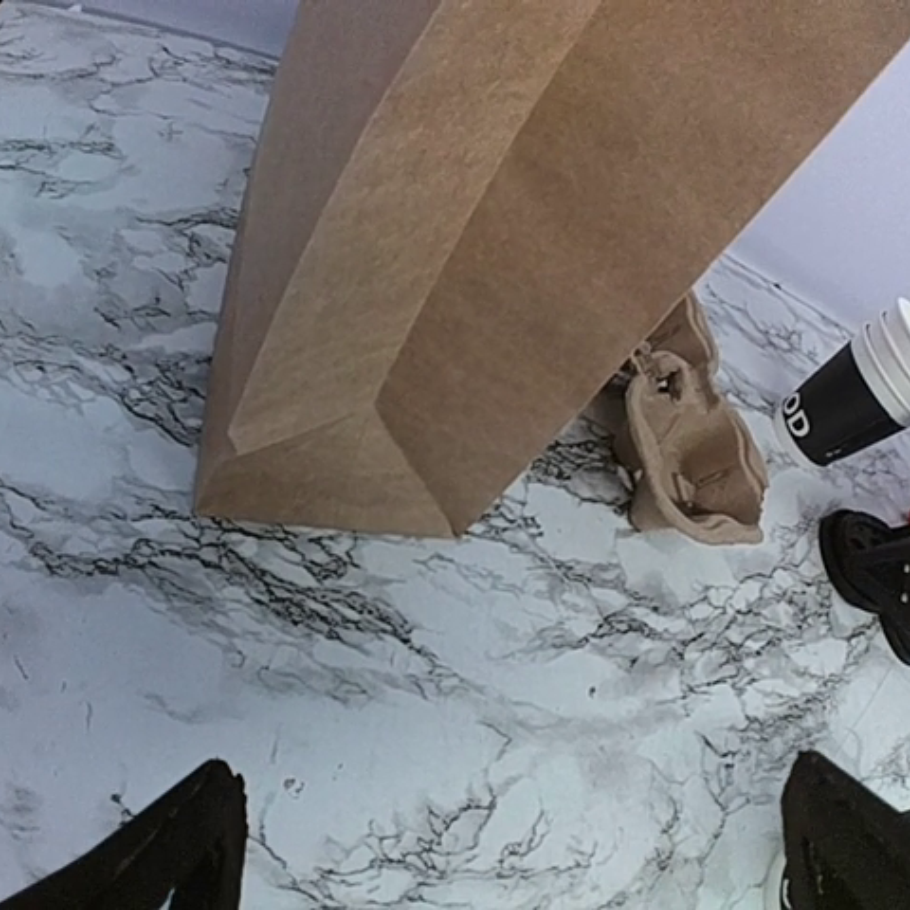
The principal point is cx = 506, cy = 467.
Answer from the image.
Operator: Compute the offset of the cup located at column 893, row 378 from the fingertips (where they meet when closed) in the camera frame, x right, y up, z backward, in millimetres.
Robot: [272, 116, -299]
